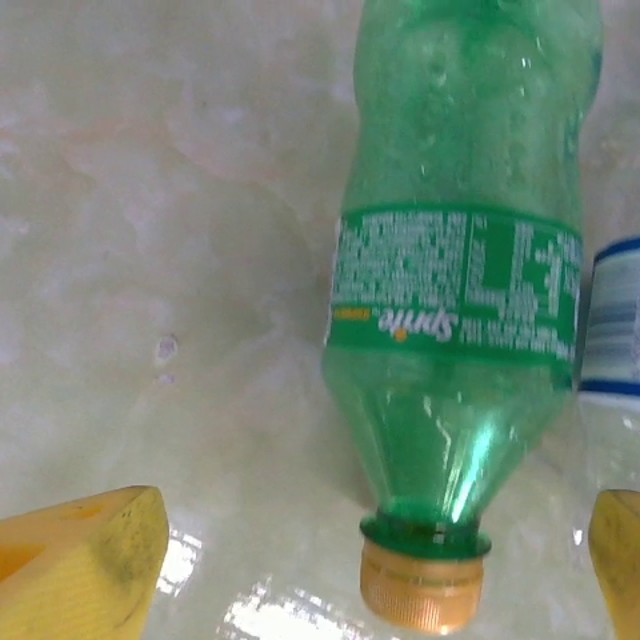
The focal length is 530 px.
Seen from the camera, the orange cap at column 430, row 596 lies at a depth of 11.7 cm.
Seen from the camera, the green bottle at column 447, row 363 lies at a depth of 10.6 cm.
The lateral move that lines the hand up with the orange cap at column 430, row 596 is 1.2 cm right.
